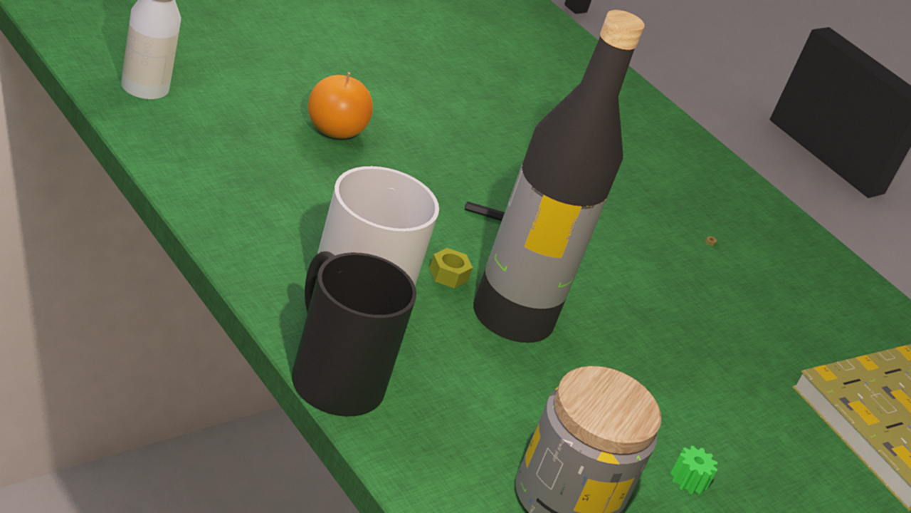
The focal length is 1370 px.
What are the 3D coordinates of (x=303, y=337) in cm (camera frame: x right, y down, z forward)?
(-11.7, 6.2, 105.8)

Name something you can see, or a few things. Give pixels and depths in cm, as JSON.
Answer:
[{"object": "nut", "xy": [450, 268], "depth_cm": 122.8}, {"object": "gear", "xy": [694, 469], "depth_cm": 109.3}]

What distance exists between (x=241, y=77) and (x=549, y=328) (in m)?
0.45

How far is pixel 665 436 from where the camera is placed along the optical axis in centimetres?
115.2

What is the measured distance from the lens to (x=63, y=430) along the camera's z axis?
1908 millimetres

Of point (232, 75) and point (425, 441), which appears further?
point (232, 75)

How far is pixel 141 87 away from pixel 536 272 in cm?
45.1

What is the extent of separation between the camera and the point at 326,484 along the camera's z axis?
2.07 meters

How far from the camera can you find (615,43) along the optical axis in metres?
1.05

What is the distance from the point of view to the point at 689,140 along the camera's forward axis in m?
1.57

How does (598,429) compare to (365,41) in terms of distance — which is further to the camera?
(365,41)

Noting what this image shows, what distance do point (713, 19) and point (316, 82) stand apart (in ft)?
8.43

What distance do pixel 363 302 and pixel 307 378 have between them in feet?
0.26

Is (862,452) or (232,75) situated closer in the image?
(862,452)

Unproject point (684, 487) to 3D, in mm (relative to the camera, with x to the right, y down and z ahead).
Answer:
(184, 186, 1105)

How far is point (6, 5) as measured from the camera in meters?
1.41

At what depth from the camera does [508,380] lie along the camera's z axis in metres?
1.16

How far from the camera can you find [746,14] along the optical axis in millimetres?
3916
